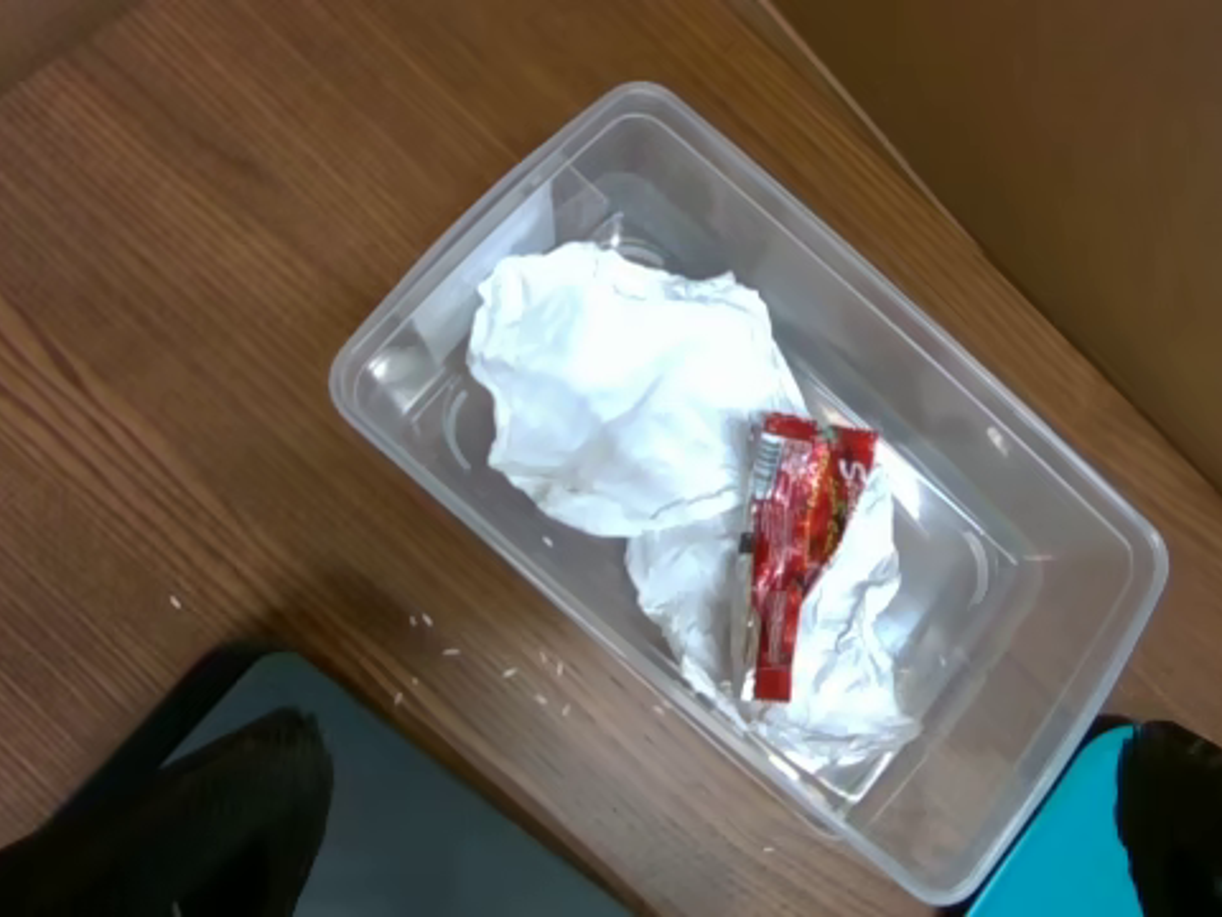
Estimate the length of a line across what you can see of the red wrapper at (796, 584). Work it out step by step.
Real size: about 13.2 cm
Edge pixels: (782, 702), (817, 424)
Apparent size = sqrt((817 - 782)^2 + (702 - 424)^2) = 280 px
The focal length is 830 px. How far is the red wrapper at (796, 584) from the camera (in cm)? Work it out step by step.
Distance = focal length * real size / apparent size = 830 * 13.2 / 280 = 39.1 cm
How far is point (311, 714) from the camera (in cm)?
36.4
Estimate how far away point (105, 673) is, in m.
0.35
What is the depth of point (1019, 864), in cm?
43.0
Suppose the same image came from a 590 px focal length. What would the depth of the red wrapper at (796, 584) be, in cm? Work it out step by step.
Distance = focal length * real size / apparent size = 590 * 13.2 / 280 = 27.8 cm
